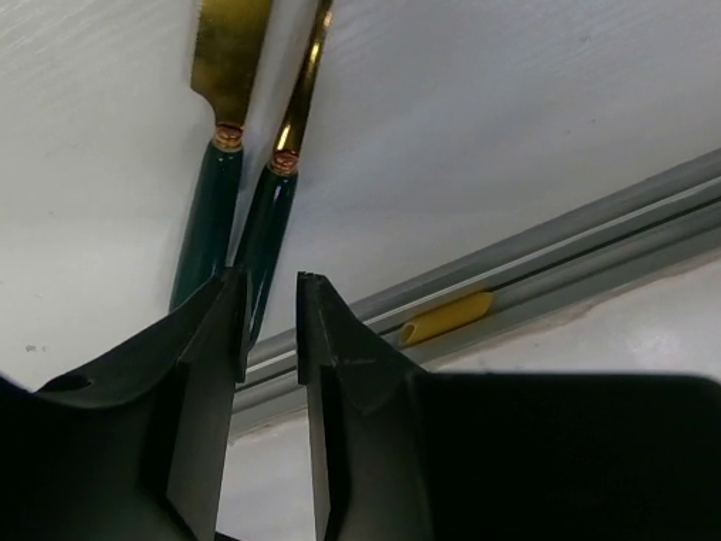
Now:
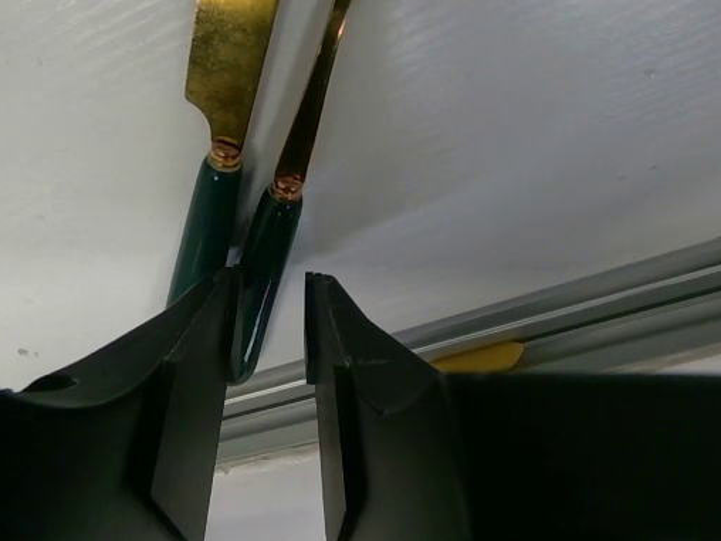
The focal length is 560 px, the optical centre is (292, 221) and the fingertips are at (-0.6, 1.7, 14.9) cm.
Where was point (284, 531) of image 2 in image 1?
[290, 497]
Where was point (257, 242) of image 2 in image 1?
[258, 215]
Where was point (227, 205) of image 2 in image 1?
[231, 181]
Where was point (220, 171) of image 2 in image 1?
[224, 151]
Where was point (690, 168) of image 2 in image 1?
[621, 120]
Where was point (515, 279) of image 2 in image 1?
[480, 230]
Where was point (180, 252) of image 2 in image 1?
[188, 231]
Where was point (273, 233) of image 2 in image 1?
[273, 206]
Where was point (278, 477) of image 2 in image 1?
[283, 443]
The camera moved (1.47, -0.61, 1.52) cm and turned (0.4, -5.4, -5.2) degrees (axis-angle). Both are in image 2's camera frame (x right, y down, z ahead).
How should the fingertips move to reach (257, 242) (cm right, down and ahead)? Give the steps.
Same point in image 1: (258, 215)
Lens distortion: small
Corrected for the turn = (258, 215) rotated by (-0.4, 5.4, 5.2) degrees = (311, 218)
Parallax in x = 311 - 257 = 54 px
Pixels from centre = 311 - 292 = 19 px
Depth = (focal length × move right - pixels from centre × move ahead) / parallax = (560 × 1.47 - 19 × 1.52) / 54 = (823.2 - 28.88) / 54 = 794.32 / 54 = 14.7 cm
Right of the camera = (x - centre x) × depth / focal length = (257 - 292) × 14.7 / 560 = -0.9 cm
Down from the camera = (y - centre y) × depth / focal length = (242 - 221) × 14.7 / 560 = 0.6 cm
Offset = (right, down, depth) - fingertips = (-0.9, 0.6, 14.7) - (-0.6, 1.7, 14.9) = (-0.3, -1.1, -0.2) cm
Is that point where the fingertips would close? maybe
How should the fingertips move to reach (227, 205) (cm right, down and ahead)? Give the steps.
Same point in image 1: (231, 181)
Lens distortion: small
Corrected for the turn = (231, 181) rotated by (-0.4, 5.4, 5.2) degrees = (288, 182)
Parallax in x = 288 - 227 = 61 px
Pixels from centre = 288 - 292 = -4 px
Depth = (focal length × move right - pixels from centre × move ahead) / parallax = (560 × 1.47 - (-4) × 1.52) / 61 = (823.2 - (-6.08)) / 61 = 829.28 / 61 = 13.6 cm
Right of the camera = (x - centre x) × depth / focal length = (227 - 292) × 13.6 / 560 = -1.6 cm
Down from the camera = (y - centre y) × depth / focal length = (205 - 221) × 13.6 / 560 = -0.4 cm
Offset = (right, down, depth) - fingertips = (-1.6, -0.4, 13.6) - (-0.6, 1.7, 14.9) = (-1.0, -2.1, -1.3) cm
Is that point where the fingertips would close? no
